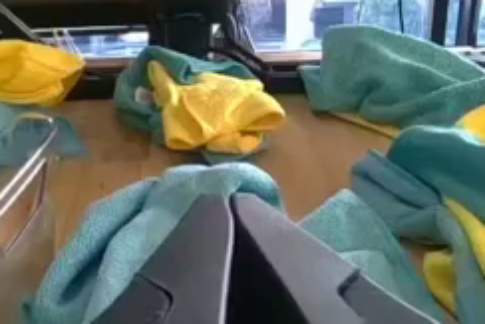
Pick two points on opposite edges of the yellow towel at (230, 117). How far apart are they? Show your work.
Actual size ~ 11.1 cm
Endpoints: (158, 104), (277, 126)
Size in the image = sqrt((277 - 158)**2 + (126 - 104)**2) = 121 px
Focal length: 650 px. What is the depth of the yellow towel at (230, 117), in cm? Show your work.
Distance from the camera = focal length * actual size / size in the image = 650 * 11.1 / 121 = 59.6 cm
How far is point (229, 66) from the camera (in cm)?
70.0
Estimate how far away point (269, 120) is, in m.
0.587
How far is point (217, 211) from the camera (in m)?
0.097
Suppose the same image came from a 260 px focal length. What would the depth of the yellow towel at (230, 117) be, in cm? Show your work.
Distance from the camera = focal length * actual size / size in the image = 260 * 11.1 / 121 = 23.9 cm
